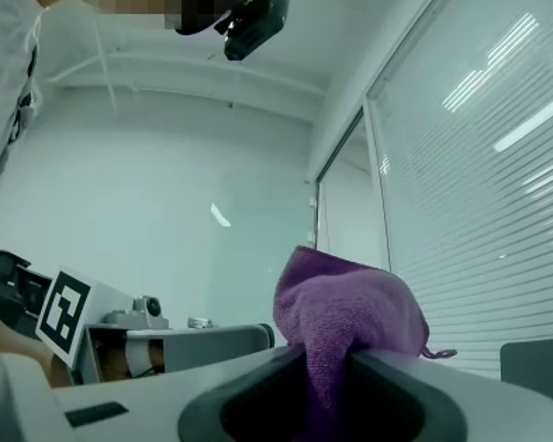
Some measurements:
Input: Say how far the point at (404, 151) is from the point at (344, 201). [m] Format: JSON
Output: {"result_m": 1.14}
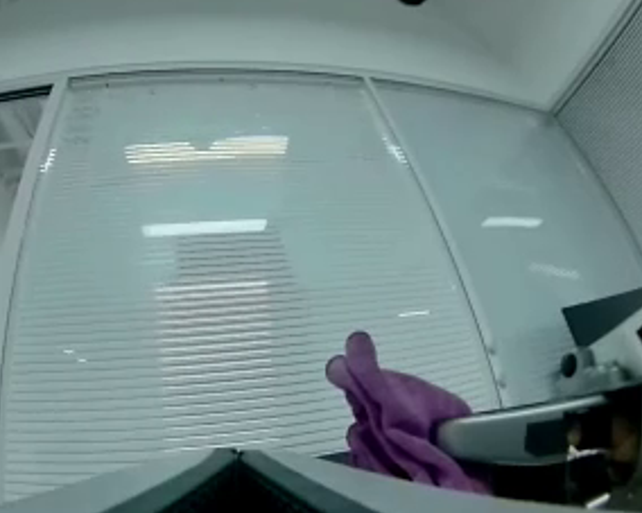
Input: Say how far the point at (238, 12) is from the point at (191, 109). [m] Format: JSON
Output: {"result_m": 0.90}
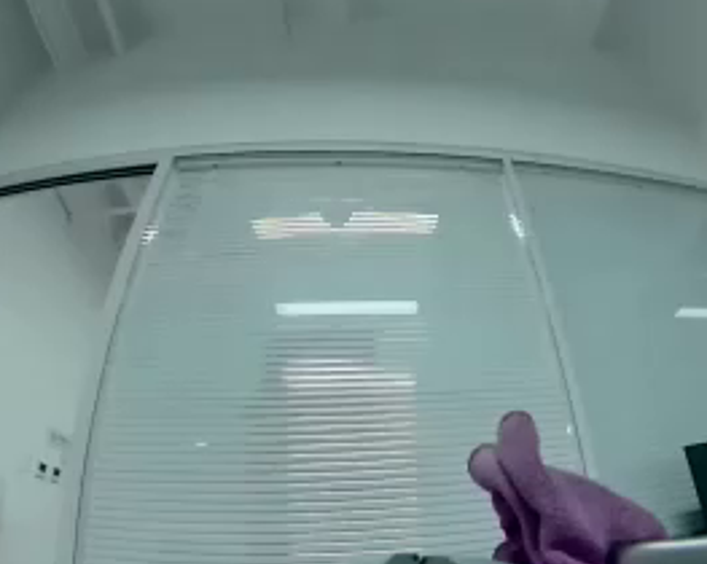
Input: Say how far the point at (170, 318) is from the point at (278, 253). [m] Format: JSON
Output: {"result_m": 0.36}
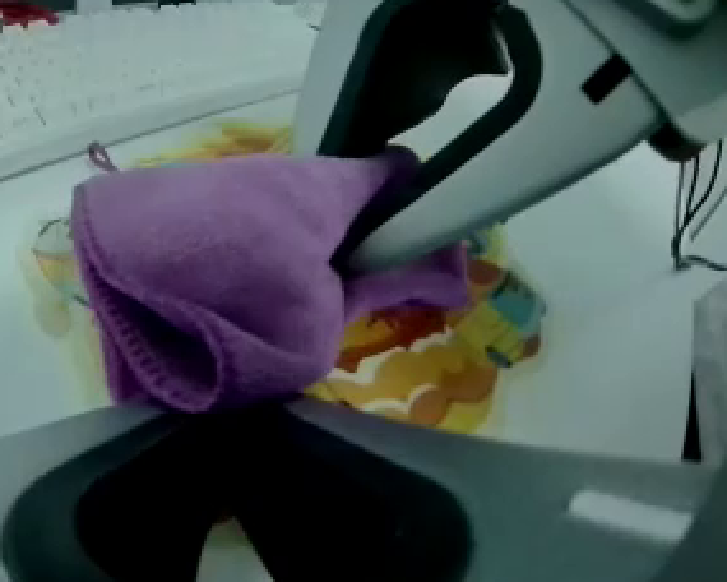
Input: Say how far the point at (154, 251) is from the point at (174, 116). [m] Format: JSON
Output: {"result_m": 0.15}
